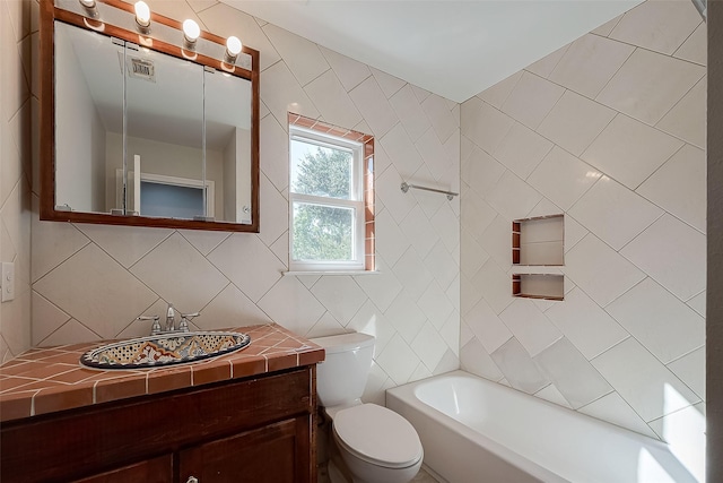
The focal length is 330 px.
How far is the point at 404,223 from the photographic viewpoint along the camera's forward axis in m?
2.25

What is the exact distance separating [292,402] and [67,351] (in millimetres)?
832

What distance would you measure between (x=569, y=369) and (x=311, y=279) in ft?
5.08

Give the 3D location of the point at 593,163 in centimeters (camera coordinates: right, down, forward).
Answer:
(125, -42, 178)

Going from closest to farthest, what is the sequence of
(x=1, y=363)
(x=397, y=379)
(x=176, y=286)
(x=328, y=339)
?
1. (x=1, y=363)
2. (x=176, y=286)
3. (x=328, y=339)
4. (x=397, y=379)

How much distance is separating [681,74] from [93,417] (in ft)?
8.32

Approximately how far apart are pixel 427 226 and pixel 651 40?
148 cm

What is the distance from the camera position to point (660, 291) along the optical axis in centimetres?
154

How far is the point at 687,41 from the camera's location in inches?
57.8

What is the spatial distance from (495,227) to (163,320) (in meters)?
2.03

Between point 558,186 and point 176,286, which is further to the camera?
point 558,186

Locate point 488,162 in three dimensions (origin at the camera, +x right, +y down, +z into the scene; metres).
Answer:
(0.90, -0.56, 2.34)

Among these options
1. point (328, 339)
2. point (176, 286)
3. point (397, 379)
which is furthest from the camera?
point (397, 379)

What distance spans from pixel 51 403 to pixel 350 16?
1.92m

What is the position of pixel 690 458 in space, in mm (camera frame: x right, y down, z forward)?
(1416, 933, 1420)

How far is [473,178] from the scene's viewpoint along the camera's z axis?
245 centimetres

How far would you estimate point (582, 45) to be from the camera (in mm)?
1843

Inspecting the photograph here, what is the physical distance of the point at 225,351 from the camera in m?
1.13

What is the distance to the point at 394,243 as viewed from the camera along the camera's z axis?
2193 millimetres

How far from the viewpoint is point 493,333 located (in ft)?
7.49

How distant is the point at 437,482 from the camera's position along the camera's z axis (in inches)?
69.9

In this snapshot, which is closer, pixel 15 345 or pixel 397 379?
pixel 15 345

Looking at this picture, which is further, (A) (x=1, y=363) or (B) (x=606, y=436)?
(B) (x=606, y=436)
